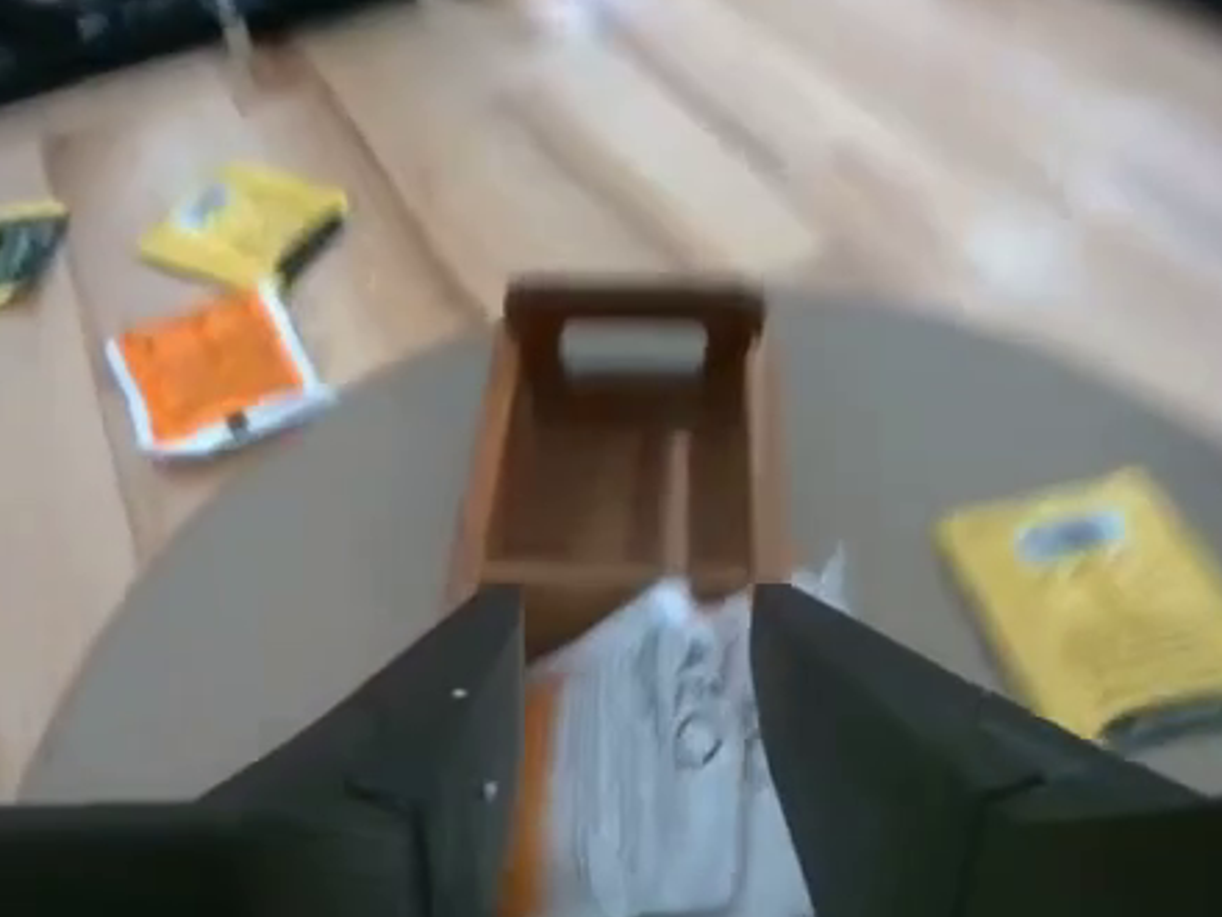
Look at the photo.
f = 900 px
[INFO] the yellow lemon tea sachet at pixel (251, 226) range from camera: 37 cm
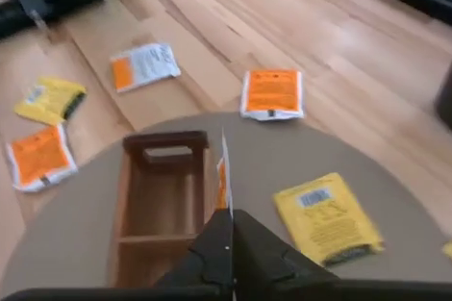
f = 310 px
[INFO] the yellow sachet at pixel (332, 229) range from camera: 26 cm
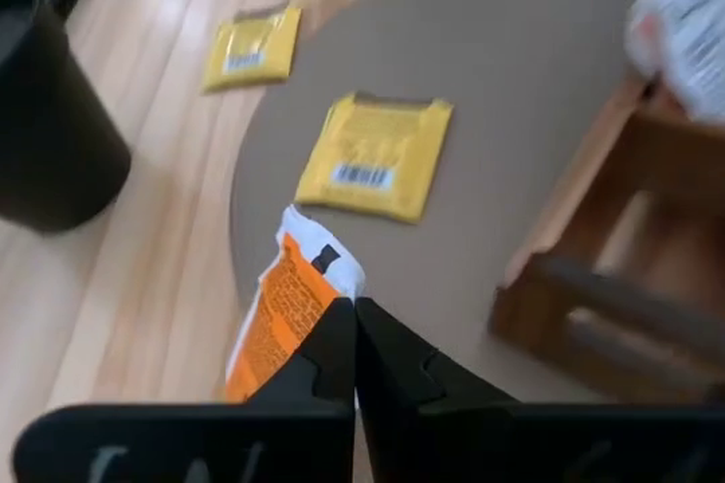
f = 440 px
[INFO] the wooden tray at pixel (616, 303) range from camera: 11 cm
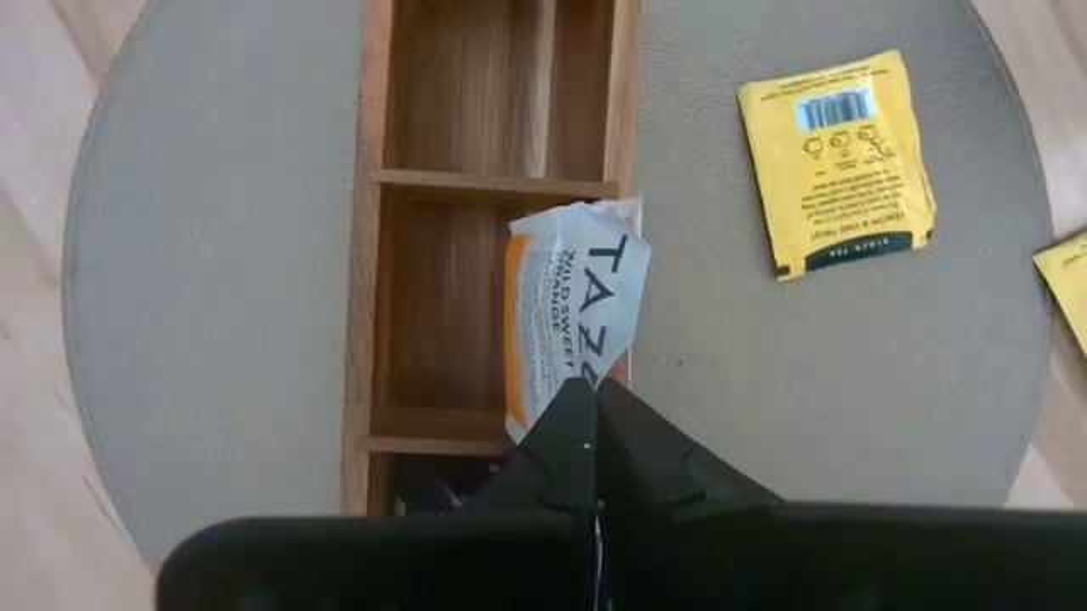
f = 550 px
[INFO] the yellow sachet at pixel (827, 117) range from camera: 20 cm
